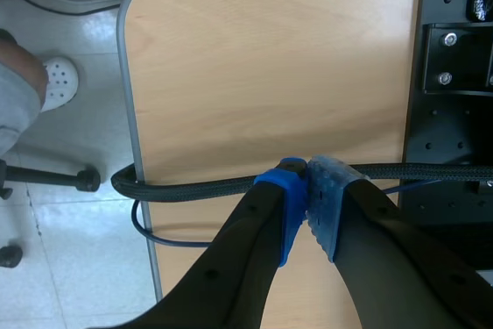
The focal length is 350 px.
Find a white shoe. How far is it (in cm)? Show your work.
Location: (58, 80)
Edge pixels: (59, 106), (62, 56)
Span in the image = √((62 − 59)² + (106 − 56)²) = 50 px
True span ≈ 12.9 cm
Distance from the camera = focal length × true span ÷ span in the image = 350 × 12.9 ÷ 50 = 90.3 cm
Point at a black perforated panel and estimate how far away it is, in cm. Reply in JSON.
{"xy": [483, 115], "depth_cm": 29.8}
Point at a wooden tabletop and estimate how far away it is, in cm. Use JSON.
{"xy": [273, 54], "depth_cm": 28.0}
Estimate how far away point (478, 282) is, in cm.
6.5
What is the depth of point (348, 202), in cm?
9.7
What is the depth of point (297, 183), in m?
0.112
